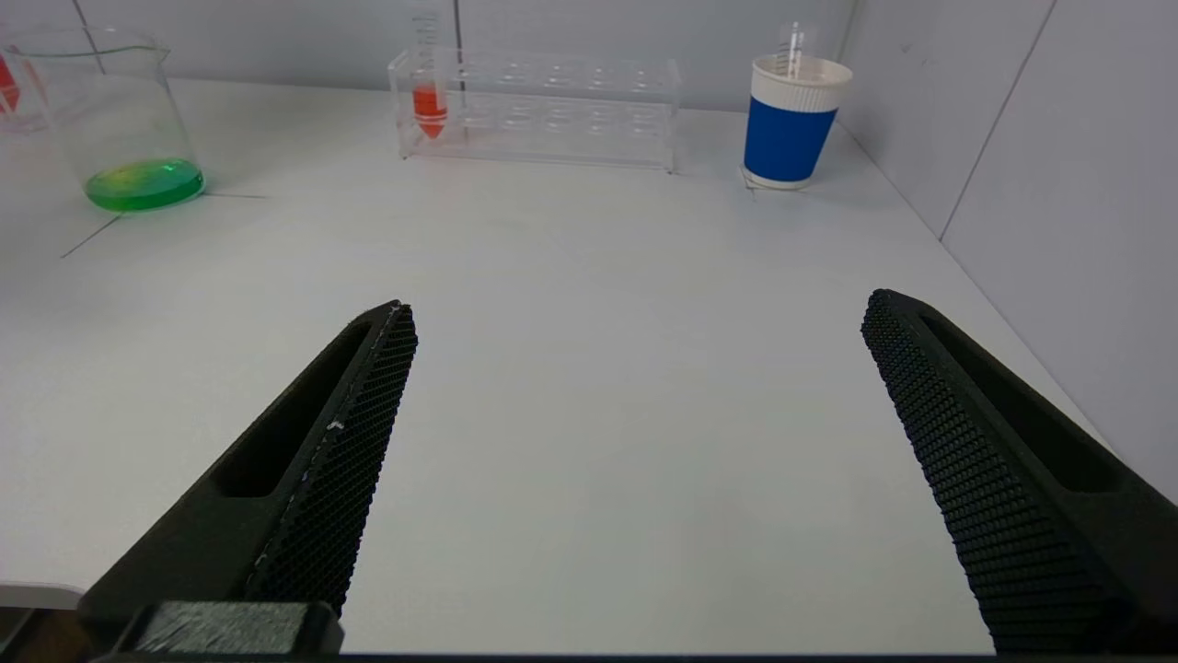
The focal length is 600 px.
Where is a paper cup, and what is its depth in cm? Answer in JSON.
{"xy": [795, 102], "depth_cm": 44.9}
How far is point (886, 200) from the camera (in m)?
0.50
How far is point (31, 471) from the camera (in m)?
0.25
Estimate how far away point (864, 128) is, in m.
0.59
